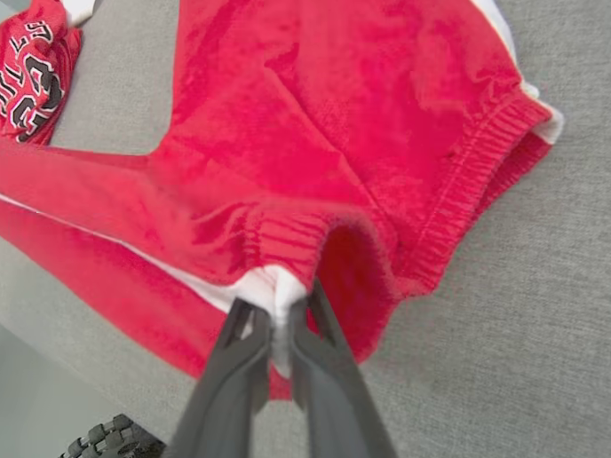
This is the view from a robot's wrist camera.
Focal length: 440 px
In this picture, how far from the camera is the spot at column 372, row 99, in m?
approx. 0.221 meters

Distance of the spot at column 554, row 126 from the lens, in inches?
approx. 7.6 inches

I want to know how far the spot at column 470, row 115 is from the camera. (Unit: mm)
approx. 198 millimeters

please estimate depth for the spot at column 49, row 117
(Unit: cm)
approx. 43.8 centimeters

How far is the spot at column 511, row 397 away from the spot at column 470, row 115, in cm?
approx. 11.7 centimeters

